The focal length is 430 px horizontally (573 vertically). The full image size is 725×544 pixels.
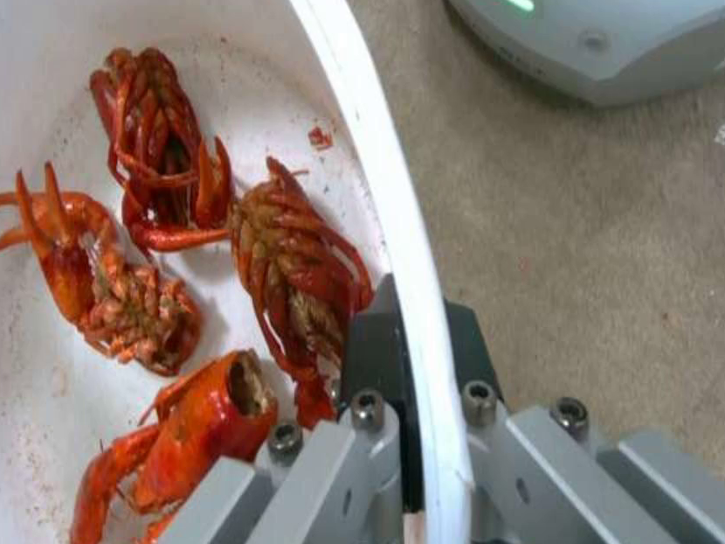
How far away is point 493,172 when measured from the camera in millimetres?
697

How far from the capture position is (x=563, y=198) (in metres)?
0.665

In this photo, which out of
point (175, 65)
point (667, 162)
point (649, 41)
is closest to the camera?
point (175, 65)

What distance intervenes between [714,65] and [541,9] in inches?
9.39

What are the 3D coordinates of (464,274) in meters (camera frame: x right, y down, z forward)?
(0.174, 0.003, 0.725)

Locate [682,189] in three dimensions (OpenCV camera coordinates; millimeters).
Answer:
(467, -90, 614)

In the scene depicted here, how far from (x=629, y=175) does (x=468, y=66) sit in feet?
0.909

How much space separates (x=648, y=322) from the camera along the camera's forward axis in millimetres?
637

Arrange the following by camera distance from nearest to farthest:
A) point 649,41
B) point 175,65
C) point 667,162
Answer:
point 175,65 < point 649,41 < point 667,162

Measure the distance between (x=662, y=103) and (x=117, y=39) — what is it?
710 mm

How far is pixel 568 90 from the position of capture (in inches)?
24.05

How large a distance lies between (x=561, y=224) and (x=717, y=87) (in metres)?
0.250

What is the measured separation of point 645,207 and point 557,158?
0.447ft

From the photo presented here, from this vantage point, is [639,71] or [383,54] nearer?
[639,71]

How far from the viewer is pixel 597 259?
65.4 centimetres

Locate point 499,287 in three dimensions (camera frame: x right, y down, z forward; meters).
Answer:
(0.226, 0.019, 0.704)

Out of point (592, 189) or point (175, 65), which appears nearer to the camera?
point (175, 65)

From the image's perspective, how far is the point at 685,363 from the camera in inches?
24.76

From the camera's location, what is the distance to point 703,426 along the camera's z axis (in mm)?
630

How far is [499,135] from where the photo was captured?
69.3cm

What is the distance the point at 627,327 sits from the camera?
64.6 cm

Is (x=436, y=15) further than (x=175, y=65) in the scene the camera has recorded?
Yes

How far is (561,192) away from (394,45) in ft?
1.106
